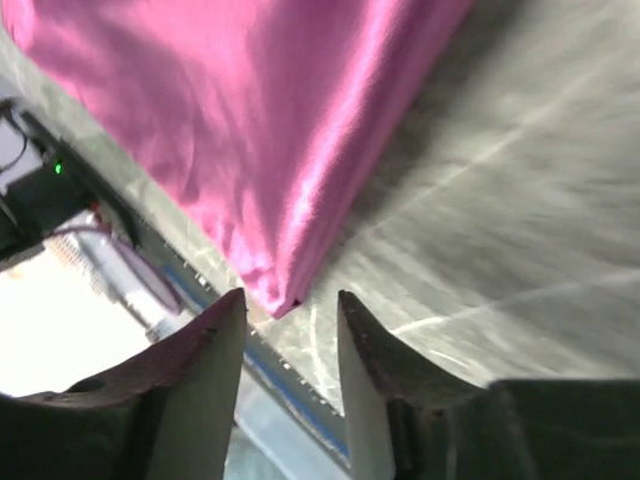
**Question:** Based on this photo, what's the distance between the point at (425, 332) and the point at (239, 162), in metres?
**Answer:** 0.098

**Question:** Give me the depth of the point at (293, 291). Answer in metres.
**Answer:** 0.204

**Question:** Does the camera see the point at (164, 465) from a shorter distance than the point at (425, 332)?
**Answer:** Yes.

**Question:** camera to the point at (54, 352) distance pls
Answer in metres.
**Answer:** 1.130

